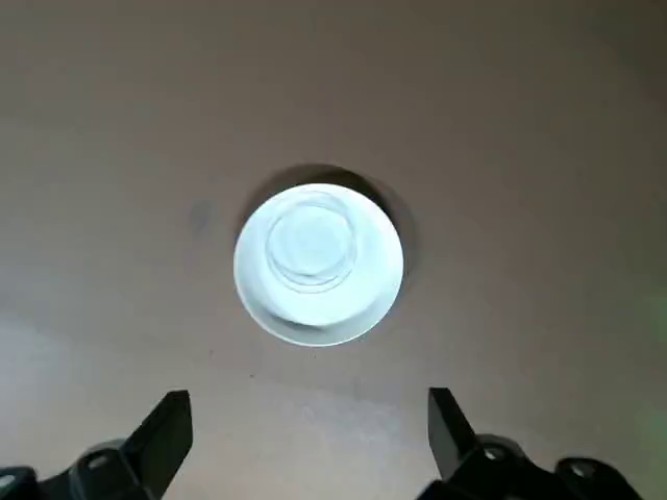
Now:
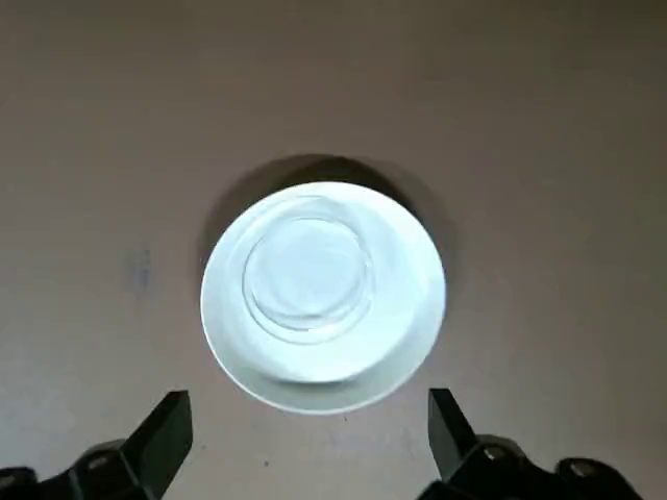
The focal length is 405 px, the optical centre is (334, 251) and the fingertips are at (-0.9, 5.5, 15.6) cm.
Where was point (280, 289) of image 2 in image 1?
[291, 252]
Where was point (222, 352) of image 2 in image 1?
[242, 288]
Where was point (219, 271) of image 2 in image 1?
[252, 232]
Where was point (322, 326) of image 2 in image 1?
[314, 283]
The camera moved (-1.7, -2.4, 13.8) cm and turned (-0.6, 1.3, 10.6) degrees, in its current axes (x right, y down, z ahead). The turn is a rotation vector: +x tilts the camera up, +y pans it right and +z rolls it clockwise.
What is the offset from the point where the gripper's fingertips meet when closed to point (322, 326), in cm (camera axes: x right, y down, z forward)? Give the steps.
In image 1: (314, 283)
Lens distortion: small
Corrected for the turn = (314, 283) rotated by (0.6, -1.3, -10.6) degrees = (311, 283)
Disparity in y = 283 - 326 = -43 px
Pixels from centre = 283 - 251 = 32 px
Depth = (focal length * move down - pixels from centre * move ahead) / disparity = (405 * (-2.4) - 32 * 13.8) / (-43) = (-972 - 441.6) / (-43) = -1413.6 / (-43) = 32.9 cm
Right of the camera = (x - centre x) * depth / focal length = (322 - 334) * 32.9 / 405 = -1.0 cm
Down from the camera = (y - centre y) * depth / focal length = (326 - 251) * 32.9 / 405 = 6.1 cm
Offset = (right, down, depth) - fingertips = (-1.0, 6.1, 32.9) - (-0.9, 5.5, 15.6) = (-0.1, 0.6, 17.3) cm
Between the fingers? no
